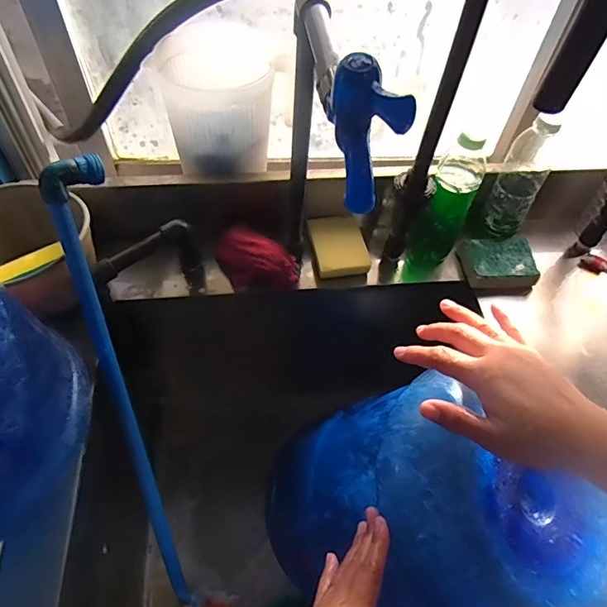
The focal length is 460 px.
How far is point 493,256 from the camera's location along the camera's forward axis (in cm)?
68.1

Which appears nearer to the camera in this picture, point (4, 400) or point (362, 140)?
point (362, 140)

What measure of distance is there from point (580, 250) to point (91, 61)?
0.77m

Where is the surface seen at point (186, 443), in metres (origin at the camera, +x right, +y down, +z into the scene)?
(-0.214, 0.256, 0.845)

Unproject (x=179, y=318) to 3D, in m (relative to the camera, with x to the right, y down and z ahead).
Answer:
(-0.232, 0.029, 0.866)

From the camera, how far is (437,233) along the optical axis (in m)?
0.67

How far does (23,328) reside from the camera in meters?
0.43

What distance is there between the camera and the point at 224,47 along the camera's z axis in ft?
1.92

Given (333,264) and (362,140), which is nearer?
(362,140)

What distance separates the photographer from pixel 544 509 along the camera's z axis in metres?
0.40

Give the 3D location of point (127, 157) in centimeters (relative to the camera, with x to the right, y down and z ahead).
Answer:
(-28.6, -23.7, 75.2)

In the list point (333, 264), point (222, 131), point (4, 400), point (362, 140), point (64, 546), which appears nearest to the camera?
point (362, 140)

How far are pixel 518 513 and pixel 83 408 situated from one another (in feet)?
1.41

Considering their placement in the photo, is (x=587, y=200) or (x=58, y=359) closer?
(x=58, y=359)

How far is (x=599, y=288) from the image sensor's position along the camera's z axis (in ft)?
2.27

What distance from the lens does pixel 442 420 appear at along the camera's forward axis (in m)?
0.34

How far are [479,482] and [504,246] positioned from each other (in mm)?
425

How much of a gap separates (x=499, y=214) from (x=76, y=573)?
699 mm

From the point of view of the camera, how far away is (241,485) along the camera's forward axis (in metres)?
0.83

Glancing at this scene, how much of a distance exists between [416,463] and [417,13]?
22.56 inches

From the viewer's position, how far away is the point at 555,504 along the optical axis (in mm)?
401

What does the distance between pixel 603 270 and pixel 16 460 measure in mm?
790

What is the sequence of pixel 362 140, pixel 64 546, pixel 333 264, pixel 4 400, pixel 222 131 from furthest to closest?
pixel 333 264, pixel 222 131, pixel 64 546, pixel 4 400, pixel 362 140
